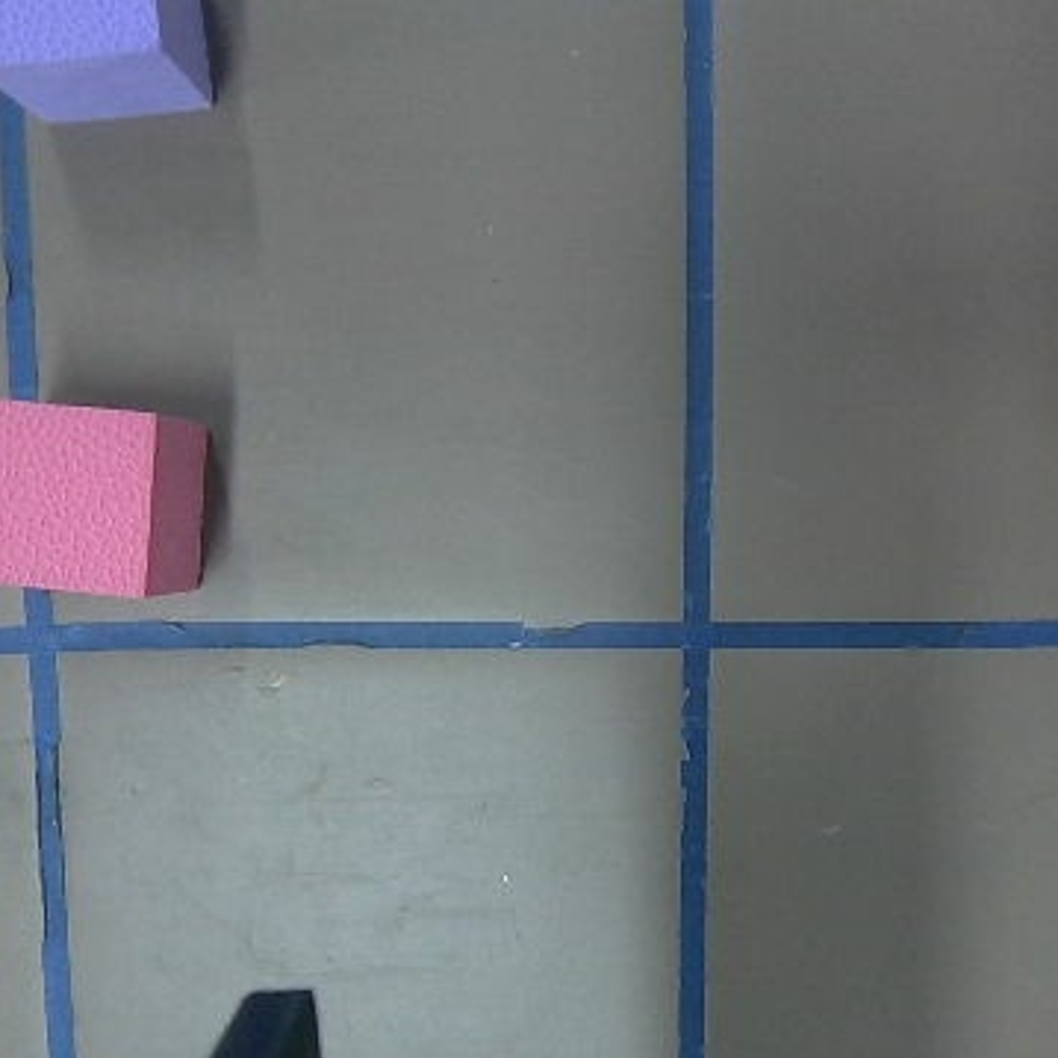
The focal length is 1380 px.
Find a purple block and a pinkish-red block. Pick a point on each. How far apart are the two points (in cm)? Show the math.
Purple block: pixel (83, 48), depth ≈ 41.8 cm
Pinkish-red block: pixel (83, 499), depth ≈ 44.0 cm
Difference in the image plane ≈ 13.5 cm
Depth difference = 44.0 - 41.8 = 2.2 cm
Straight-line distance = √(difference in the image plane² + depth difference²) = √(13.5² + 2.2²) = 13.7 cm
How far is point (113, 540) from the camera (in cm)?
44.1
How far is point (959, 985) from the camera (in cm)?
52.9
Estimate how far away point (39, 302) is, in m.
0.49
